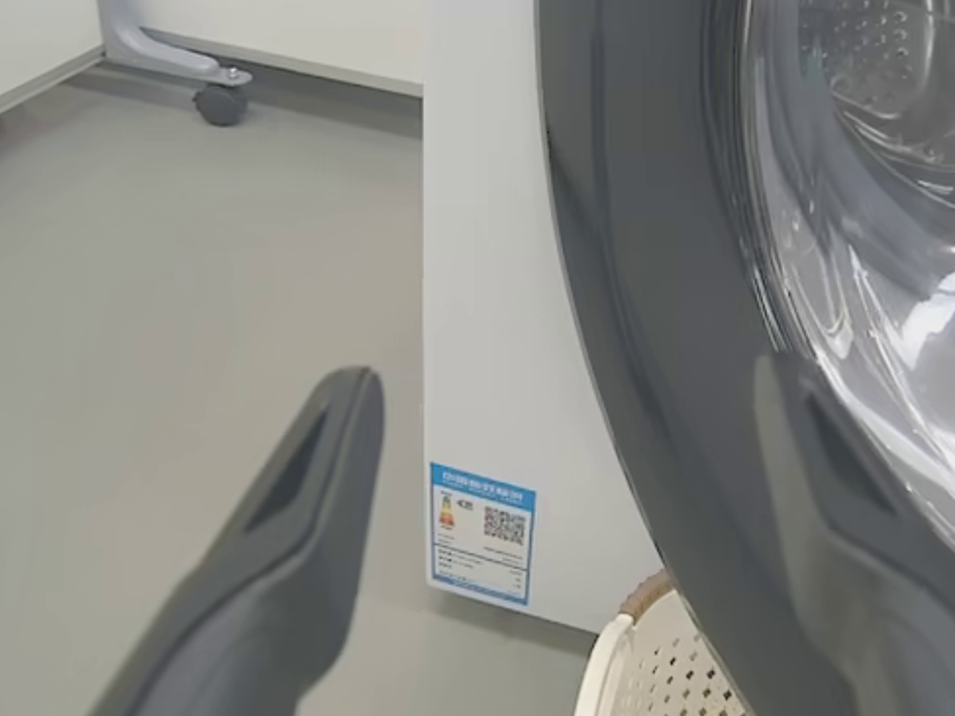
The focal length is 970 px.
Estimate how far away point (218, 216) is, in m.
1.023
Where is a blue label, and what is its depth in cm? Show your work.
Position in the image: (483, 530)
Edge pixels: (429, 532), (531, 539)
Size in the image = √((531 − 429)² + (539 − 532)²) = 102 px
Physical size ≈ 6.4 cm
Depth = focal length × physical size ÷ size in the image = 970 × 6.4 ÷ 102 = 60.9 cm
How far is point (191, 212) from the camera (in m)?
1.025
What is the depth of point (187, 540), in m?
0.664
